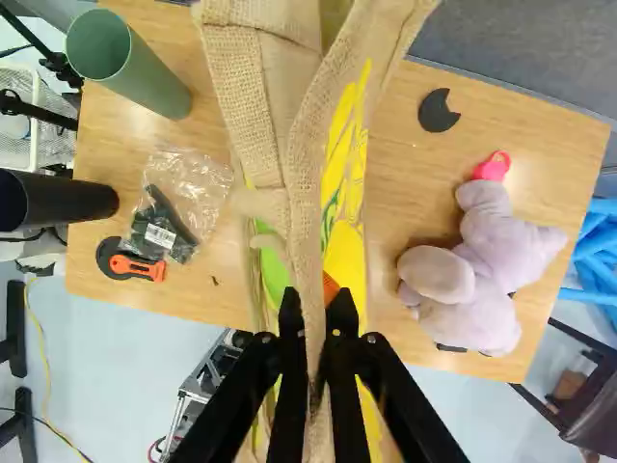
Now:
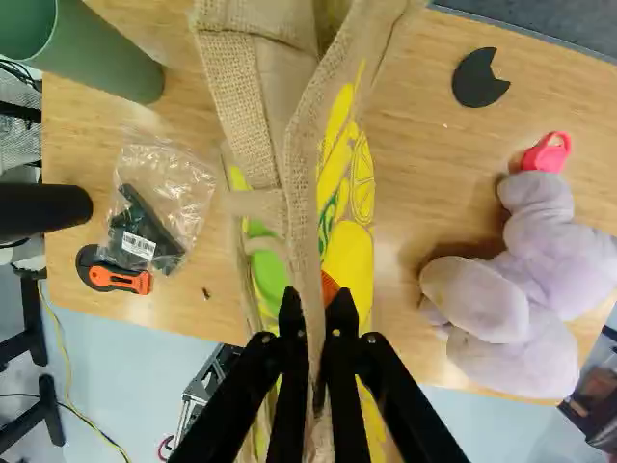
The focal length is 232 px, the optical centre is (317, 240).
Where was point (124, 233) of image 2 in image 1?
[148, 225]
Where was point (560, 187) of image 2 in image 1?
[501, 191]
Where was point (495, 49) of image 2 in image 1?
[448, 89]
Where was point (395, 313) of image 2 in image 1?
[378, 298]
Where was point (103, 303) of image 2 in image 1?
[118, 291]
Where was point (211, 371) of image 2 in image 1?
[205, 371]
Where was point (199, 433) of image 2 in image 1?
on the gripper
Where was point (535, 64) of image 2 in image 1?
[480, 100]
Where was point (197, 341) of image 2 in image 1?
[185, 350]
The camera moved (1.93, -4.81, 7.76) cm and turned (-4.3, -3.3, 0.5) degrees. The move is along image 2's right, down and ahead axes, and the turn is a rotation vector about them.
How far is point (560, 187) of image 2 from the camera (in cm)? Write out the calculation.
Match in image 1: (501, 191)
Lens distortion: too large to triangulate
Estimated depth ≈ 30.1 cm
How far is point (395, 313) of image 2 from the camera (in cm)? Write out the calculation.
Match in image 1: (378, 298)
Lens distortion: small
Corrected for the turn = (378, 298) rotated by (4.3, 3.3, -0.5) degrees = (392, 280)
Disparity in y = 280 - 313 = -33 px
Pixels from centre = 280 - 240 = 40 px
Depth = (focal length × move down - pixels from centre × move ahead) / disparity = (232 × (-4.81) - 40 × 7.76) / (-33) = (-1115.92 - 310.4) / (-33) = -1426.32 / (-33) = 43.2 cm
